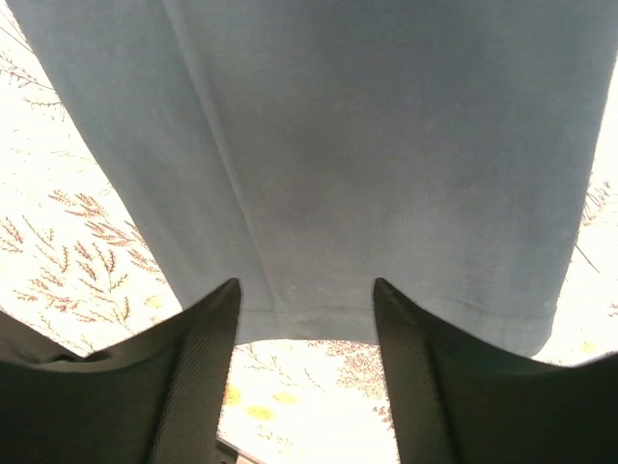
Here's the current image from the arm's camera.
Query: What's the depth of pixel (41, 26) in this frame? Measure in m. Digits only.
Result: 0.148
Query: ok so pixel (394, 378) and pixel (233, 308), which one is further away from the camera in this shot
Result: pixel (233, 308)
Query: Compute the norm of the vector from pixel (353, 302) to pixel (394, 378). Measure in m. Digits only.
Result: 0.110
